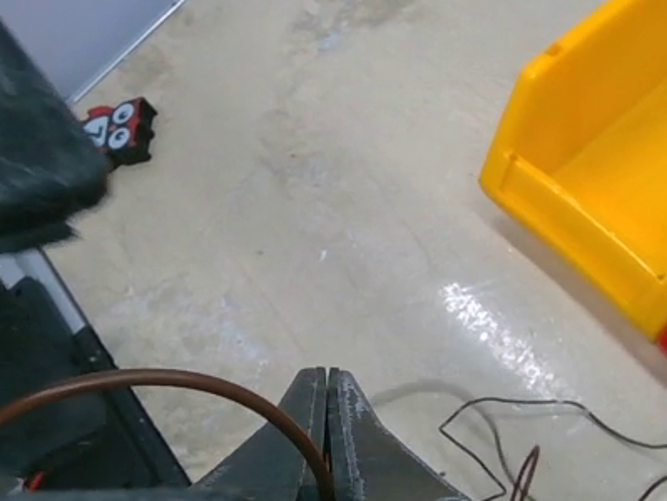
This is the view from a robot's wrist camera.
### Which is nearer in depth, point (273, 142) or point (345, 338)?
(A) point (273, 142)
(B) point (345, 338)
B

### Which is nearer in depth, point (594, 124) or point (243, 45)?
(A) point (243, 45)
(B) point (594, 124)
B

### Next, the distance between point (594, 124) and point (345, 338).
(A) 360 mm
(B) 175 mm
B

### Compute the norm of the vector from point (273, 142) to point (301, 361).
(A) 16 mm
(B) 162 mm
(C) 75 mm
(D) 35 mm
B

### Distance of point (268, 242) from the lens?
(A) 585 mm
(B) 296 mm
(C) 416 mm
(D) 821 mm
C

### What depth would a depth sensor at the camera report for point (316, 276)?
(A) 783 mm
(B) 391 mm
B

